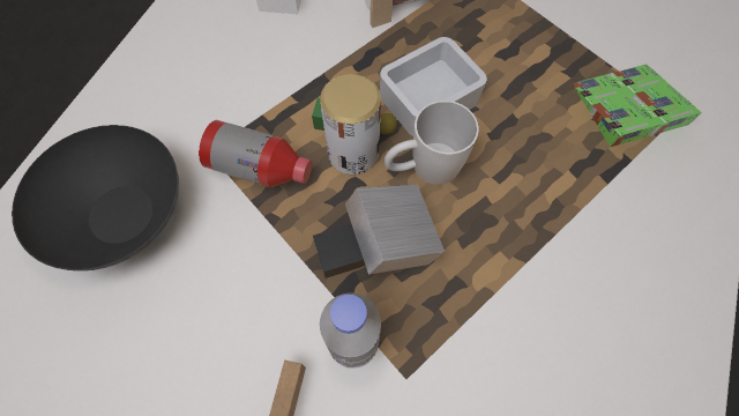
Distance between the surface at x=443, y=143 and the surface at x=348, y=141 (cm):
15.0 cm
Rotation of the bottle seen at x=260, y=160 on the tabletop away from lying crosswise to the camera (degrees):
18 deg
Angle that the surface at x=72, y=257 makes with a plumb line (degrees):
43 deg
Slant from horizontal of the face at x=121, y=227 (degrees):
0 deg
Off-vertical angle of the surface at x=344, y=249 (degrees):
90 deg
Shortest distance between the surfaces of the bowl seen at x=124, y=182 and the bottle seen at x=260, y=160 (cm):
2.9 cm
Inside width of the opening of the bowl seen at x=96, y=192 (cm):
17.8 cm
